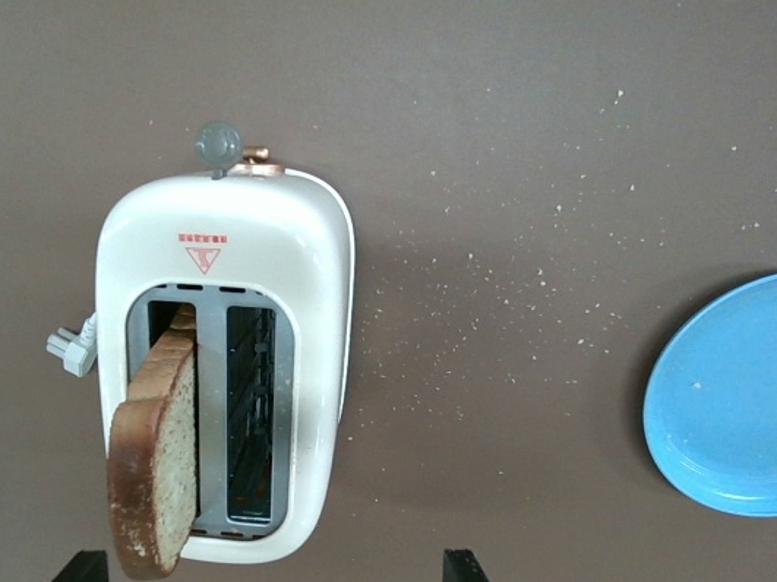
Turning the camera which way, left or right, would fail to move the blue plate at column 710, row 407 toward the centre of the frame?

left

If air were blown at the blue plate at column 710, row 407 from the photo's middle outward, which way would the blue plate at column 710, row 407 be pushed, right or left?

right

